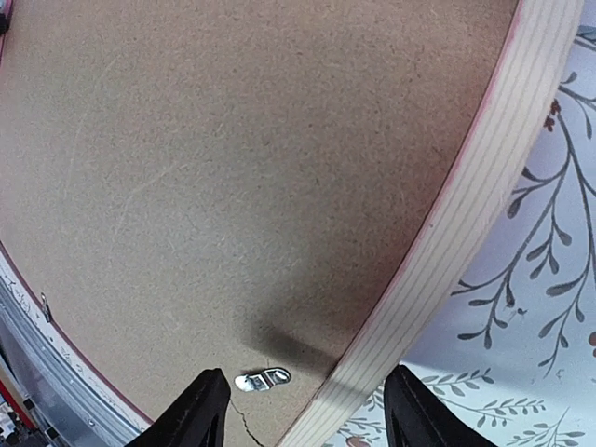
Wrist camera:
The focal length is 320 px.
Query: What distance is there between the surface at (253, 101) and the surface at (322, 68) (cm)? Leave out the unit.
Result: 2.2
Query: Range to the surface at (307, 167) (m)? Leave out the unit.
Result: 0.086
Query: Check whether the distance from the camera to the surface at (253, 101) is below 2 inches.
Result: No
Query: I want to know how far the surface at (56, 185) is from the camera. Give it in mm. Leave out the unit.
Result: 137
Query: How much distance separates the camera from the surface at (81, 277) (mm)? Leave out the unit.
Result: 148
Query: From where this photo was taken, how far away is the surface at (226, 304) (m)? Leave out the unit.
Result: 0.110
